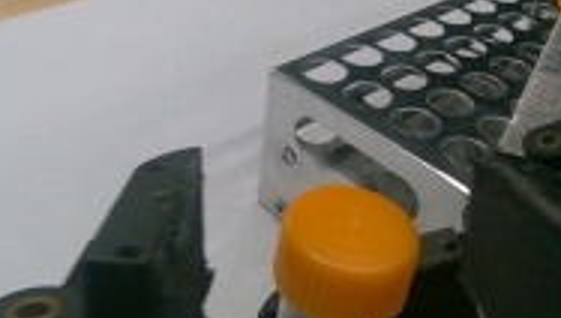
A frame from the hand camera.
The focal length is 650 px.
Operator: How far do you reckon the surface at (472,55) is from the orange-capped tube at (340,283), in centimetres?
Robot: 22.9 centimetres.
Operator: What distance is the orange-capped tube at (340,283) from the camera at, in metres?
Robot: 0.090 metres.
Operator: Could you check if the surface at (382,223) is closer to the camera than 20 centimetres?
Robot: Yep.
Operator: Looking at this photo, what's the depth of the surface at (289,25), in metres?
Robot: 0.469 metres.
